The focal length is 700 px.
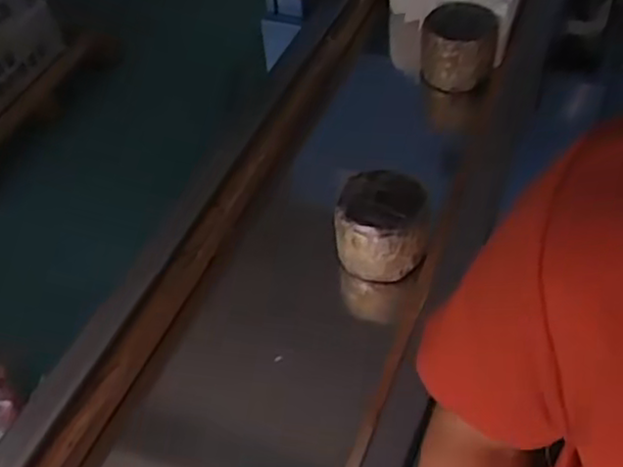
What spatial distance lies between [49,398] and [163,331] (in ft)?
0.384

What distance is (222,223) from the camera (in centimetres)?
73.5

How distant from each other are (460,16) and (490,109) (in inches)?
4.93

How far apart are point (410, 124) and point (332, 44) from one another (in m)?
0.284

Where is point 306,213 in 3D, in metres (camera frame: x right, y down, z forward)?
(-0.011, -0.041, 1.477)

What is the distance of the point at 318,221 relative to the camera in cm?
150.7

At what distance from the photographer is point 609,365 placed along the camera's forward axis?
24.7 centimetres

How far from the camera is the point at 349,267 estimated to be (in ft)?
2.309

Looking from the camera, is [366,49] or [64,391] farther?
[366,49]

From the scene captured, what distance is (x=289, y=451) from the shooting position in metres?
2.437

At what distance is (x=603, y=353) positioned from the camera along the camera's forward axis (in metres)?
0.247

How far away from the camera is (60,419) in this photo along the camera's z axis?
59.1 cm

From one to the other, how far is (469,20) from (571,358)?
2.302 feet

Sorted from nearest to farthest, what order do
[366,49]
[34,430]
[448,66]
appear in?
[34,430] < [448,66] < [366,49]

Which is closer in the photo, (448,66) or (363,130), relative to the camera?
(448,66)

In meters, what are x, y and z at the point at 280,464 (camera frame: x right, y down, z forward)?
(-0.103, 0.773, 2.356)

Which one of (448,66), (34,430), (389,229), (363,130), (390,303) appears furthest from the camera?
(363,130)

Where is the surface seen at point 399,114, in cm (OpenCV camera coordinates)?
(16.2, -22.0, 129.8)

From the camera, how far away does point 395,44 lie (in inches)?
41.54

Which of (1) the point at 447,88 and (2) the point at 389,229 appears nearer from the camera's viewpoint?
(2) the point at 389,229

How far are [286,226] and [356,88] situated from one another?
393 mm

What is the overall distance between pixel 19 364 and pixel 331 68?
4.750 feet

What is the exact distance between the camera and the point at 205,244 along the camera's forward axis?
709 millimetres
